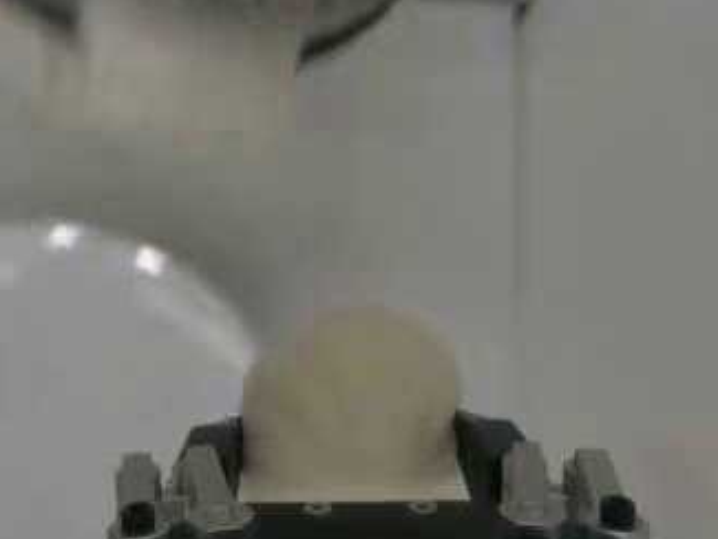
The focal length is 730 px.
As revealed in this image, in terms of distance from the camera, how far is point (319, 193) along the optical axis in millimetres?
509

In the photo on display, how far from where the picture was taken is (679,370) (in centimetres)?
47.3

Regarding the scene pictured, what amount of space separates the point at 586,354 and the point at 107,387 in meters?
0.33

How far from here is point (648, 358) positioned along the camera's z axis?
19.41 inches

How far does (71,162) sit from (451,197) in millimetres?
278

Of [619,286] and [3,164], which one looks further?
[619,286]

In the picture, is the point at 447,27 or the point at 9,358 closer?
the point at 9,358

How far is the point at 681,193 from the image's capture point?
0.48 metres

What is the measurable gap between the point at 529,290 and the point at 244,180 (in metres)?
0.25

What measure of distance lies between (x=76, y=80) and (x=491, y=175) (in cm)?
35.9

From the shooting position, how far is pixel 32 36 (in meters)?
0.30

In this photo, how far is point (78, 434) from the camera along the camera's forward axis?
0.42 meters

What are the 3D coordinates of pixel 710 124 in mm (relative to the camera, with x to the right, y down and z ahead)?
(218, -90, 464)

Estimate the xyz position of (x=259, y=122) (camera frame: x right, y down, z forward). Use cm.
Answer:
(-4.0, -5.8, 28.7)

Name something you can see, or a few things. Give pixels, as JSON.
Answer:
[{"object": "baozi", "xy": [352, 394]}]

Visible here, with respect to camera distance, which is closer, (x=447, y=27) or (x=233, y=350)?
(x=233, y=350)

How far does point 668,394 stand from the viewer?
479 mm

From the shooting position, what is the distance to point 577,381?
0.54 metres
